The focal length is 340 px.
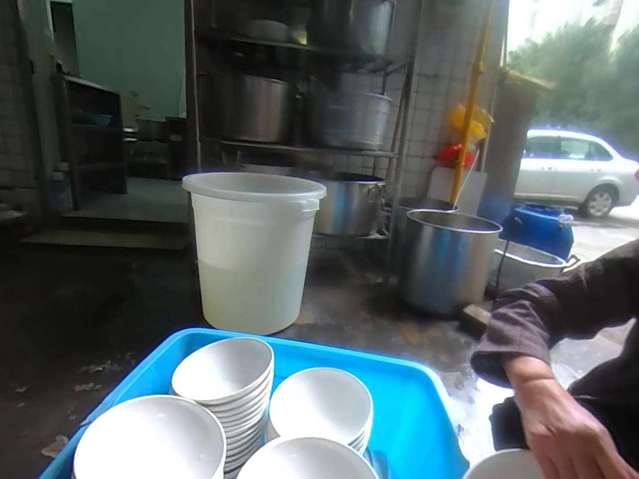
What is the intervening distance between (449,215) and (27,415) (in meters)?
1.94

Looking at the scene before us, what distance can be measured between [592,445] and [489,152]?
241.2cm

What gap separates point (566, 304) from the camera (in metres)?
0.55

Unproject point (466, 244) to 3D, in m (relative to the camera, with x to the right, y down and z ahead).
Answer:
(0.659, 0.023, 1.505)

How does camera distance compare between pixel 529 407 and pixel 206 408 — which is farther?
pixel 206 408

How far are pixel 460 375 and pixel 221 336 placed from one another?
91.1 centimetres

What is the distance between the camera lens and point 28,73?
159.5 cm

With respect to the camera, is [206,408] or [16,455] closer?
[206,408]

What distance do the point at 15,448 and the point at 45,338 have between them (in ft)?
2.70

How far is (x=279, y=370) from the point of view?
748mm

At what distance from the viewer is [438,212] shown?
6.315 ft

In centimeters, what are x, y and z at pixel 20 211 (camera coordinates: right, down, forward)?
(-163.3, -15.5, 183.5)

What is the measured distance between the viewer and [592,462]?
0.36m

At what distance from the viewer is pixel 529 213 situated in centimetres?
212.8

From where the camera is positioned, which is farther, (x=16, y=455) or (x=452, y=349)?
(x=452, y=349)

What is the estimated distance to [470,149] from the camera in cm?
218.7

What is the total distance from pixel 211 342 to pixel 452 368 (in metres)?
0.88

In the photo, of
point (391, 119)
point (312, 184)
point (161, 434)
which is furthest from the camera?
point (391, 119)

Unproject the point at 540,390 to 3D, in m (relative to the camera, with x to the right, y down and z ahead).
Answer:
(0.275, 0.188, 0.417)

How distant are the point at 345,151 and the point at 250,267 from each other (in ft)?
2.75

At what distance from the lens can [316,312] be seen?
1.57m

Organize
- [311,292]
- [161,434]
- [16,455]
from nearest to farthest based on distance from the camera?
[161,434] → [16,455] → [311,292]

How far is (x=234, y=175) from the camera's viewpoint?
1.52m
